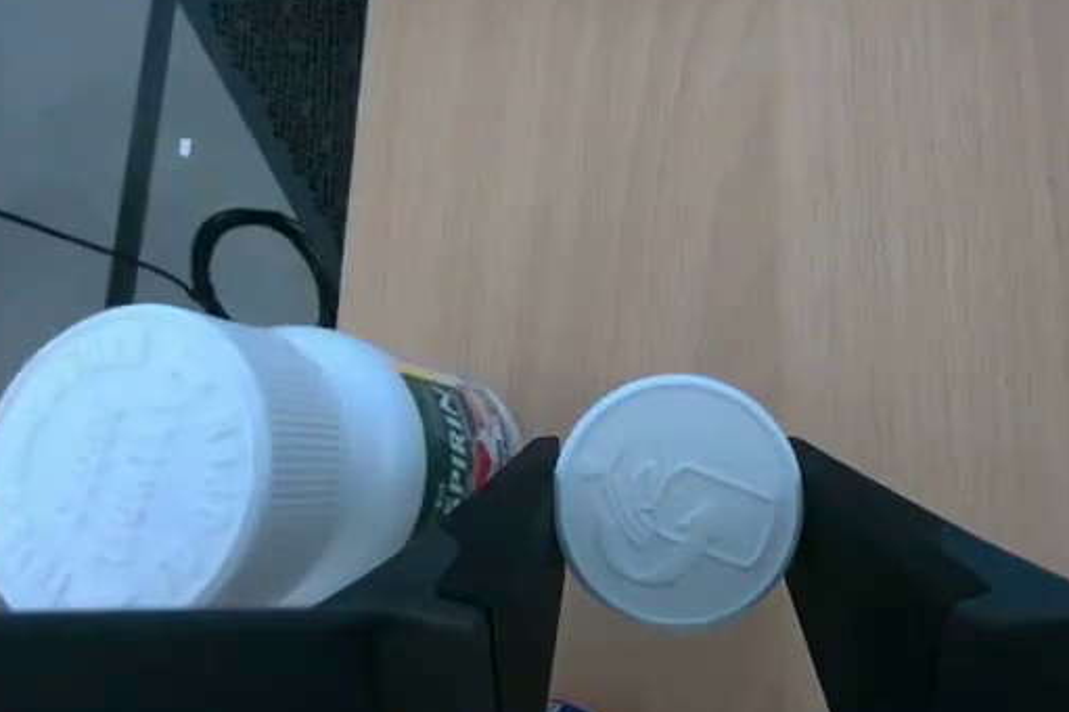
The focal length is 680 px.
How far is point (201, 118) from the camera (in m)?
1.425
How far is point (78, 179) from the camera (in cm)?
146.5
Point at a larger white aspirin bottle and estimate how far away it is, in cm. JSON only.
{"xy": [147, 457], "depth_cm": 7.7}
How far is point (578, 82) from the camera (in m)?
0.186
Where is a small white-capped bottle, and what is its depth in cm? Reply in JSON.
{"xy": [674, 501], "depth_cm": 9.0}
